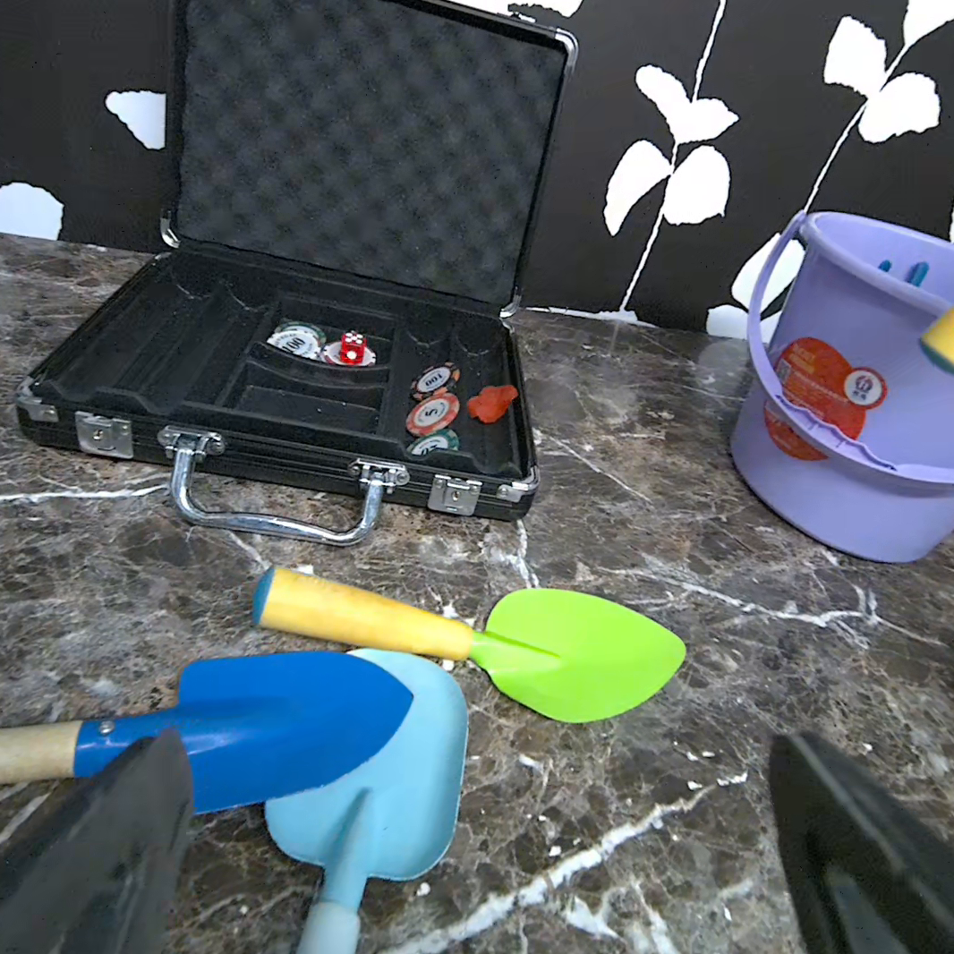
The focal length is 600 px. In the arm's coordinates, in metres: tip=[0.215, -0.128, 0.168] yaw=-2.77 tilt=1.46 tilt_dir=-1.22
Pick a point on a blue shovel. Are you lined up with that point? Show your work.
Blue shovel: at (278, 723)
Going straight down, the gripper lands: below the image
Gap right in the image ≈ -0.047 m
Gap up in the image ≈ 0.085 m
Image right, in the arm's axes = (cos(yaw), sin(yaw)) = (cos(-2.77), sin(-2.77)) = (-0.932, -0.363)
Image up, in the arm's axes = (-sin(yaw), cos(yaw)) = (0.363, -0.932)
Move = gap right × image right + gap up × image up = -0.047 × (-0.932, -0.363) + 0.085 × (0.363, -0.932) = (0.075, -0.062) m
Goal = tip + move = (0.215, -0.128) + (0.075, -0.062) = (0.290, -0.190) m
Length of the move = √(0.075² + (-0.062)²) = 0.097 m
Lined up (within 0.02 m)? 0.097 ≥ 0.02, so no
